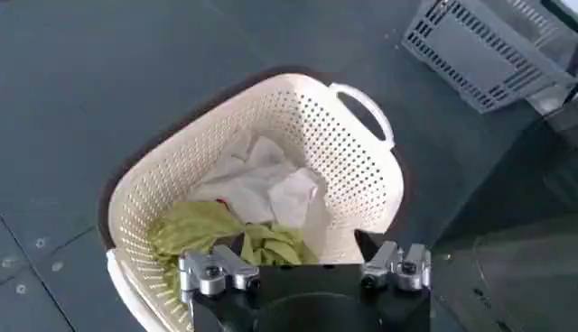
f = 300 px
**Question:** Pixel (482, 32) vs pixel (225, 221): how much deeper into the scene is the first? No need to be exact. Write numbers in words.
**Answer:** Twenty-seven centimetres

**Question:** Which is further into the scene, pixel (328, 134) or pixel (382, 49)?
**Answer:** Pixel (382, 49)

**Question:** Depth of the cream laundry basket @ (362, 181) from the viewer? No need to be exact. Write numbers in words.
**Answer:** Fifty-four centimetres

**Question:** Which is nearer in depth, pixel (420, 44) or pixel (322, 227)?
**Answer:** Pixel (322, 227)

**Question:** What depth would a depth sensor at the camera report for pixel (51, 289)? No need to be exact. Write numbers in words.
**Answer:** Forty-eight centimetres

**Question:** How much is the distance from pixel (382, 49) to the cream laundry basket @ (362, 181)? No need to be exact. Write numbers in words.
**Answer:** Fifty-six centimetres

